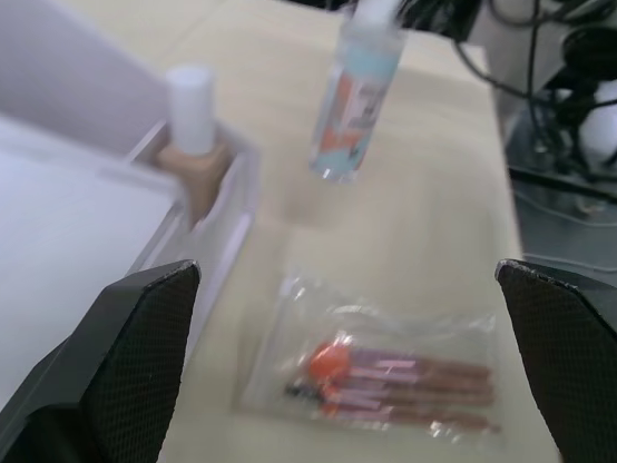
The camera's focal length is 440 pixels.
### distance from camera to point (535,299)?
3.4 in

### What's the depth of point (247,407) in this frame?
9.7 in

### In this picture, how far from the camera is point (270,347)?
10.9 in

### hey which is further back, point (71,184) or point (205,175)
Point (205,175)

